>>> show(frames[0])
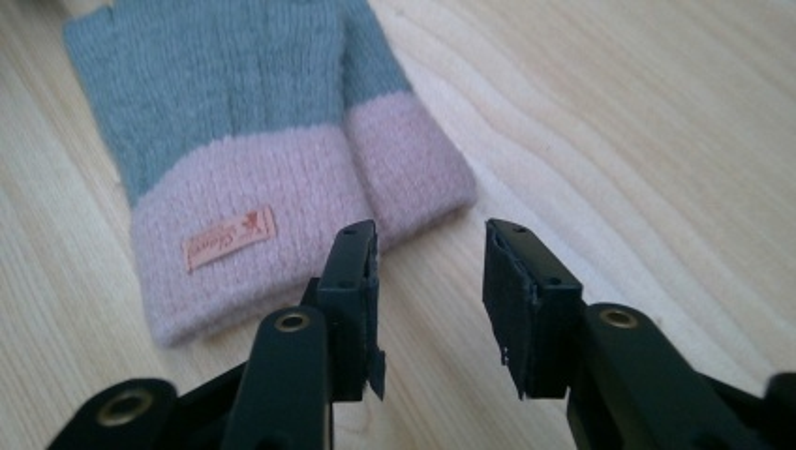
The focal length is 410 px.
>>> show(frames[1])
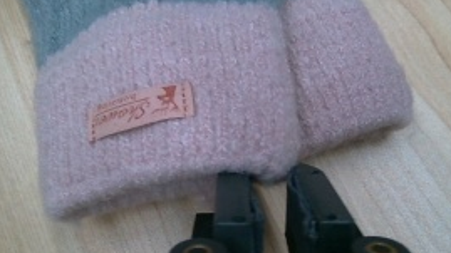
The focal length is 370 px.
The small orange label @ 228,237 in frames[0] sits 13cm from the camera.
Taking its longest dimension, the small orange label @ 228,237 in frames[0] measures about 3cm.
